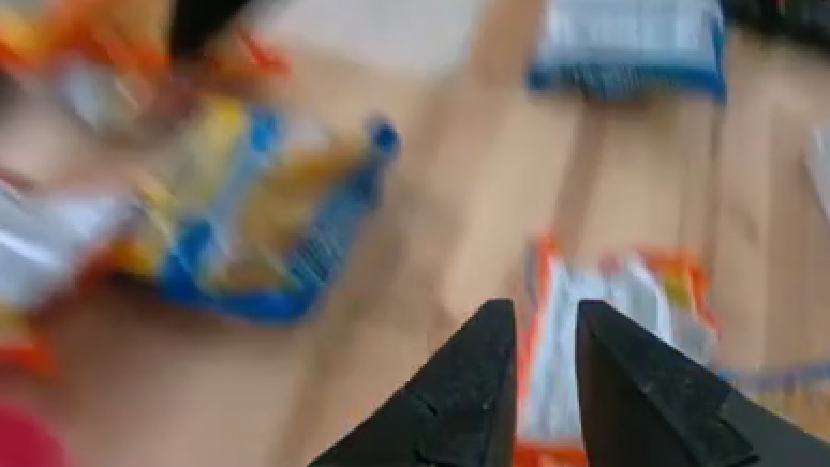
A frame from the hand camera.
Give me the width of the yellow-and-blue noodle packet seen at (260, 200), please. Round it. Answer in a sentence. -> The real width of the yellow-and-blue noodle packet seen at (260, 200) is roughly 10 cm.
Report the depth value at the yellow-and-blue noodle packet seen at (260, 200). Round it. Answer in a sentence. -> The estimated depth of the yellow-and-blue noodle packet seen at (260, 200) from the camera is 33 cm.
